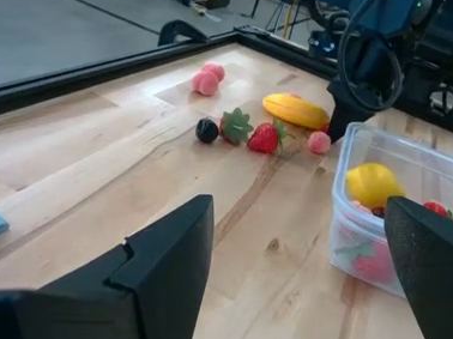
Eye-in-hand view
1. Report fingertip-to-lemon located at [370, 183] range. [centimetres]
Distance is 29.1 cm.
